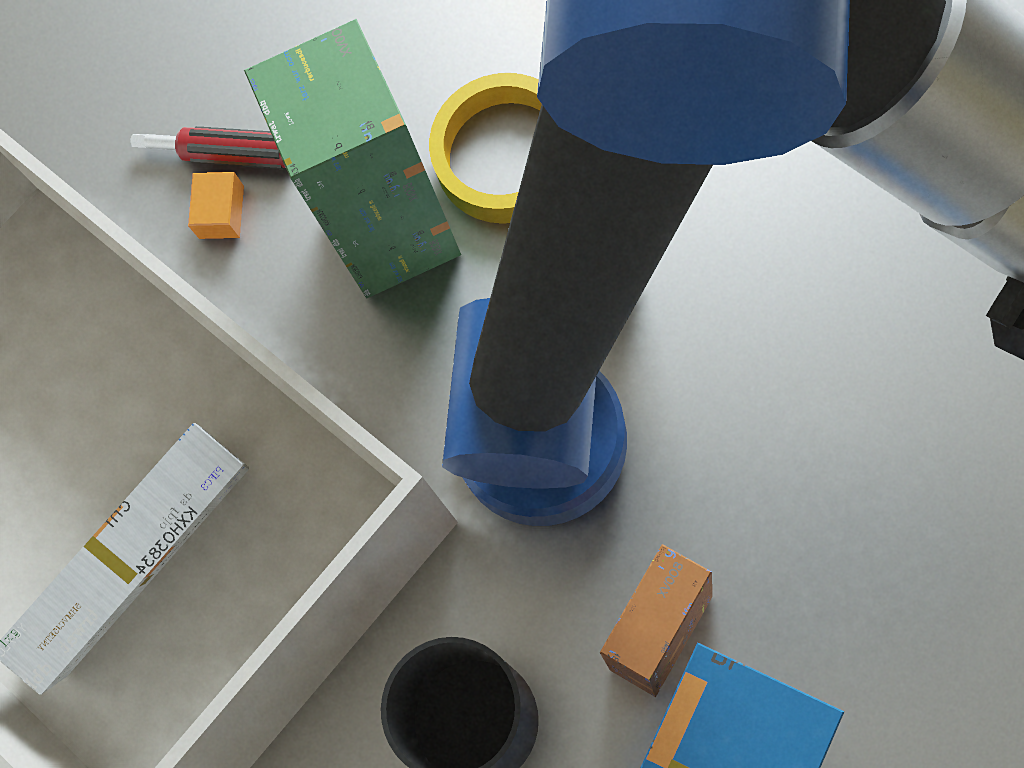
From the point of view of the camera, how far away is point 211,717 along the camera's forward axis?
0.796 metres

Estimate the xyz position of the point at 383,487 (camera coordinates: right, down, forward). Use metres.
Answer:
(-0.079, 0.064, 0.942)

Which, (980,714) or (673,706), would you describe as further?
(980,714)

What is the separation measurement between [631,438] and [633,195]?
0.453 metres

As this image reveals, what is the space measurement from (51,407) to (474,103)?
0.336 m

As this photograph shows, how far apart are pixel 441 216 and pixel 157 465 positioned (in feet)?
0.729

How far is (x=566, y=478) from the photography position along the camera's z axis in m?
0.833

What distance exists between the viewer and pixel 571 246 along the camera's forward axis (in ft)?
1.791

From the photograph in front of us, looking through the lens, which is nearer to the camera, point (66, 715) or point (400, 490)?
point (400, 490)

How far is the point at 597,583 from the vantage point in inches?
35.87

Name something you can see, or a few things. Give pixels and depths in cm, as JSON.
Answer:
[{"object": "box", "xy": [658, 620], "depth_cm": 81.4}]

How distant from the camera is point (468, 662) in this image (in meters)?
0.903

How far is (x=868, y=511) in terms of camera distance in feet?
2.964

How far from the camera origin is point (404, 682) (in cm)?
84.9

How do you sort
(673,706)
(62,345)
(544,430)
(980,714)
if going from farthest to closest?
(62,345) → (980,714) → (544,430) → (673,706)

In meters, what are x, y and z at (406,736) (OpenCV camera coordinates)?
(-0.059, 0.198, 0.861)

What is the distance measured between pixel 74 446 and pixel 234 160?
212mm

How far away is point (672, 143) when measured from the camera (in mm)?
424
